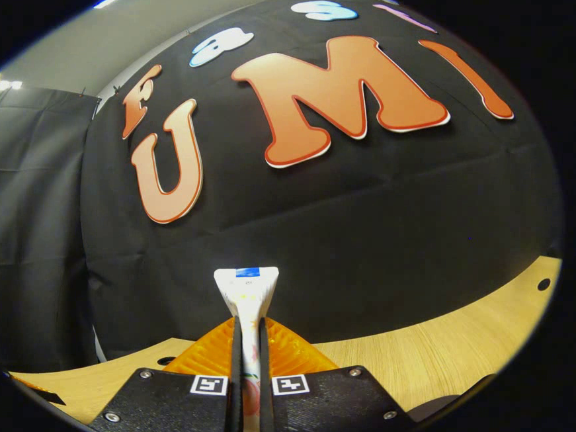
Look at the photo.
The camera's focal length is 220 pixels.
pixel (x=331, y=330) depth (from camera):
0.330 m.
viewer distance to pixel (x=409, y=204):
0.294 m.
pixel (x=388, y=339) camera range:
0.291 m.
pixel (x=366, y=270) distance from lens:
0.317 m.
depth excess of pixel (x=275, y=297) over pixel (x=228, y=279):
0.218 m.
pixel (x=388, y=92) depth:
0.284 m.
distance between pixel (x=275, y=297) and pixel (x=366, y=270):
0.171 m.
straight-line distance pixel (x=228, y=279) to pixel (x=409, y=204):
0.290 m.
